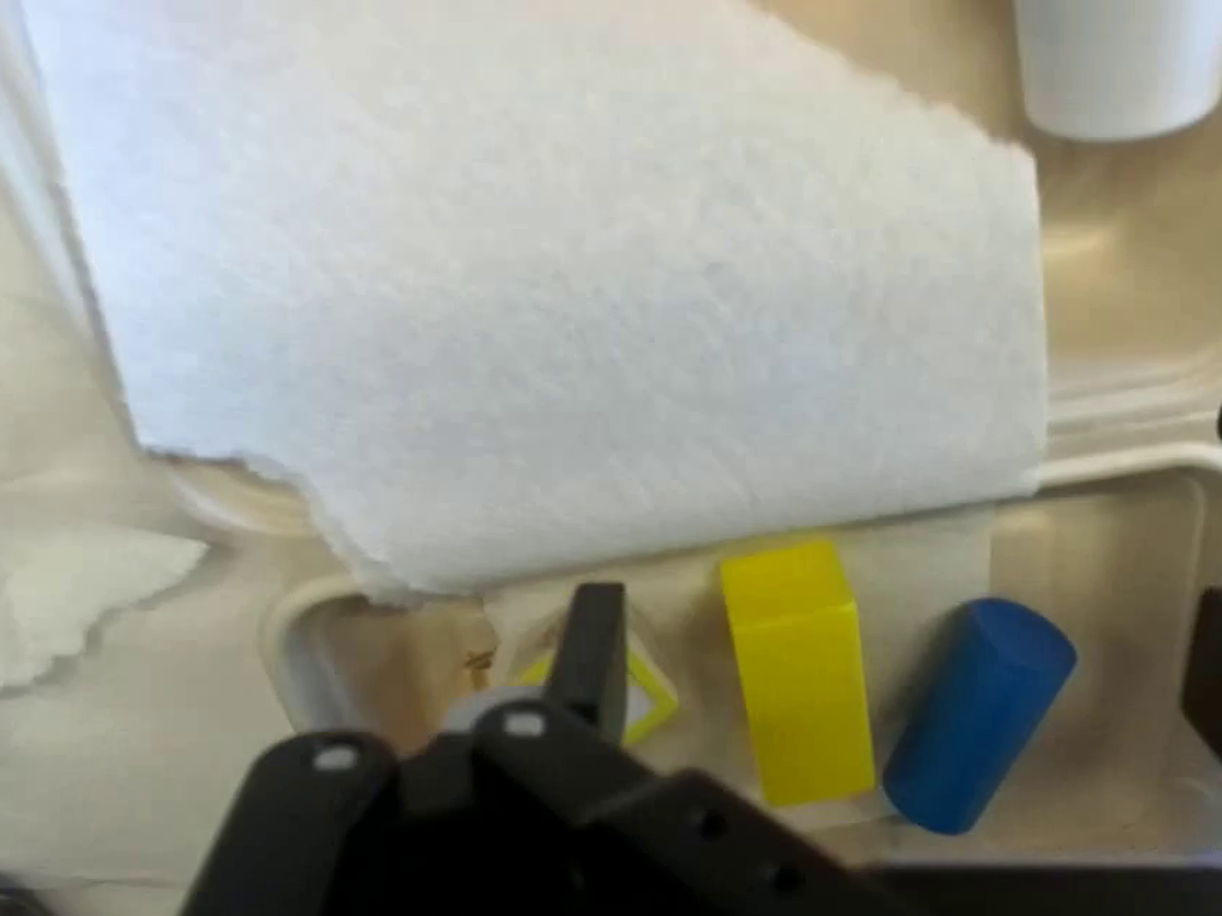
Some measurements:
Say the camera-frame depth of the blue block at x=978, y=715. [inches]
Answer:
10.4 in
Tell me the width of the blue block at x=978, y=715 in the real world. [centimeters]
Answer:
3.4 cm
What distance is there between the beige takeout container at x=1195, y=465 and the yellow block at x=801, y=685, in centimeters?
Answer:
10.1 cm
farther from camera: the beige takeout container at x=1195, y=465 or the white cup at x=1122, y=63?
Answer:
The beige takeout container
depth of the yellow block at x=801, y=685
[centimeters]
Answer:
25.0 cm
